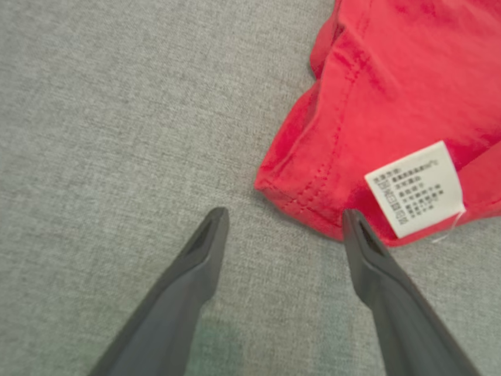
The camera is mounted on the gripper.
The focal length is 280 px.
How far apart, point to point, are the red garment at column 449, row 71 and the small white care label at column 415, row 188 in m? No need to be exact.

0.12 m

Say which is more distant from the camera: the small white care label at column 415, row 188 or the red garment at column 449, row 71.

the red garment

